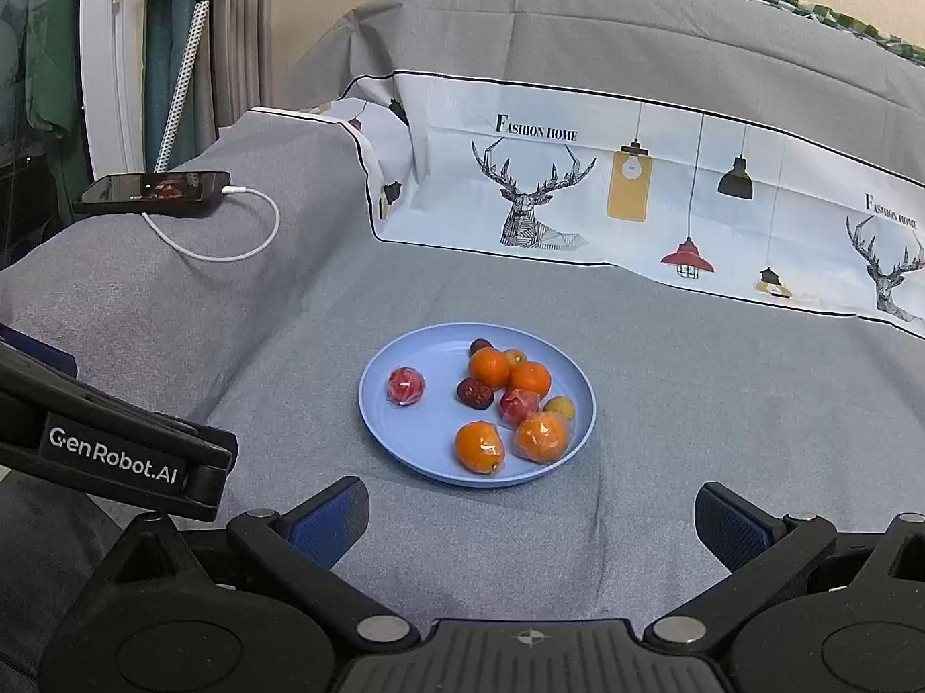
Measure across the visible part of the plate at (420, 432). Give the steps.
Physical size: about 19.9 cm
Edge pixels: (357, 404), (595, 404)
Size in the image = 595 - 357 = 238 px
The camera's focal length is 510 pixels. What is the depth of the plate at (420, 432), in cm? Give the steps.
Distance = focal length * physical size / size in the image = 510 * 19.9 / 238 = 42.6 cm
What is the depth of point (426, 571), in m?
0.309
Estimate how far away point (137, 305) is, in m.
0.291
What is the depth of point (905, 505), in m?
0.373
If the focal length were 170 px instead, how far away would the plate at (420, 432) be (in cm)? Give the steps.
Distance = focal length * physical size / size in the image = 170 * 19.9 / 238 = 14.2 cm
